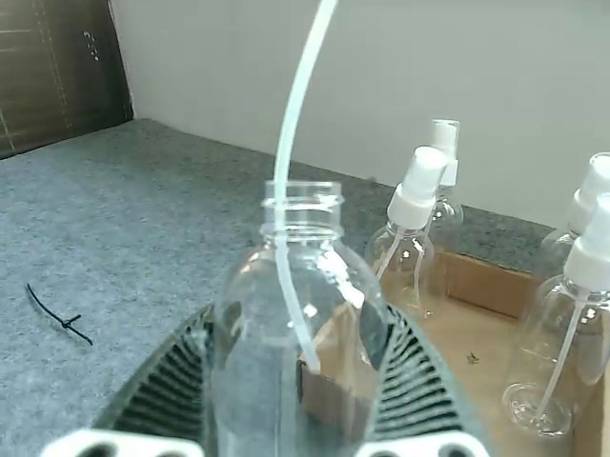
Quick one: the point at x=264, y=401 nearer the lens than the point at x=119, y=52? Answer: Yes.
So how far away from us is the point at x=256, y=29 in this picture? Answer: 53 centimeters.
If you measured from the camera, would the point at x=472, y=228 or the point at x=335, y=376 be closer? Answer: The point at x=335, y=376.
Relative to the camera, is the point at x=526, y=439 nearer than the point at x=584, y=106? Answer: Yes.
